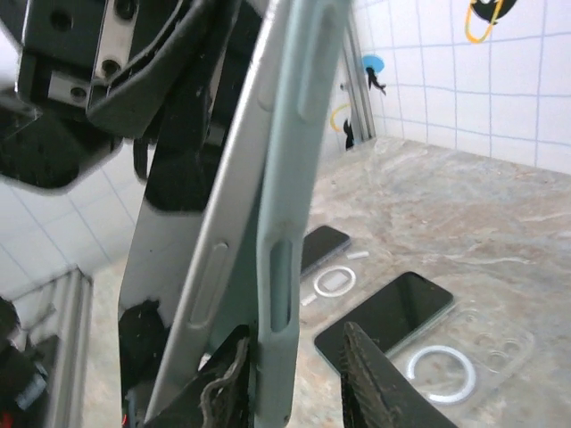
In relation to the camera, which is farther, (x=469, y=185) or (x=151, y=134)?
(x=469, y=185)

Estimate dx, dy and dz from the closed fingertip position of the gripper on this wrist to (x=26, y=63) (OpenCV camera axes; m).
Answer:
(-0.098, -0.090, 0.032)

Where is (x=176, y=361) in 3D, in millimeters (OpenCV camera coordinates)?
(-22, 29, 69)

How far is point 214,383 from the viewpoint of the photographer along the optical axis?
0.206ft

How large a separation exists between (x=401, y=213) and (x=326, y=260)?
0.479 ft

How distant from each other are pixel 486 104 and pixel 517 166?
116 mm

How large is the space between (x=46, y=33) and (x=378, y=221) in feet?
1.565

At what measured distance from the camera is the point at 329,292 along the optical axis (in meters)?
0.435

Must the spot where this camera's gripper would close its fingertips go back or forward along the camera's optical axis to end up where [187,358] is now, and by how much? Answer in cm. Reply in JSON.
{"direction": "back", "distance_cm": 2.6}

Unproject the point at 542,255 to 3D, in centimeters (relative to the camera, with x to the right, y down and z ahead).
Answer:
(28.5, 4.6, 38.7)

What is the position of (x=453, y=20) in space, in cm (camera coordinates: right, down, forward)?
(27.0, -31.9, 56.6)

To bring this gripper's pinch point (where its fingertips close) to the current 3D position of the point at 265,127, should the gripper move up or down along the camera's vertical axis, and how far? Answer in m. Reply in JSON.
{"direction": "up", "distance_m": 0.049}

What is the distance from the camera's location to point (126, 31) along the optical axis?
0.406 feet

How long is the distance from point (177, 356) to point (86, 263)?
0.762m

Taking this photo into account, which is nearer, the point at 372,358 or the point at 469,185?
the point at 372,358

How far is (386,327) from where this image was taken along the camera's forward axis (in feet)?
1.168

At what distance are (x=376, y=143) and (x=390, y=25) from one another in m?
0.243

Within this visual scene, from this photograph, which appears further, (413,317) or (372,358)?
(413,317)

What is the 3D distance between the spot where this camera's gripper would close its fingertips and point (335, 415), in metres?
0.255

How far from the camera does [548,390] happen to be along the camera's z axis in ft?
0.889

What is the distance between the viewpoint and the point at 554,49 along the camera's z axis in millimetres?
461

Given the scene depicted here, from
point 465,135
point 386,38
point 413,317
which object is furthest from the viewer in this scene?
point 386,38

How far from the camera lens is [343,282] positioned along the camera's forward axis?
0.443m

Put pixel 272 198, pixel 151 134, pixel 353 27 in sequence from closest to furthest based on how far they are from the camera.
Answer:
pixel 272 198 → pixel 151 134 → pixel 353 27

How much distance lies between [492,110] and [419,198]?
198mm

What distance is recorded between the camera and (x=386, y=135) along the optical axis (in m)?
0.855

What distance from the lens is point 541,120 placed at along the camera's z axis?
1.698 feet
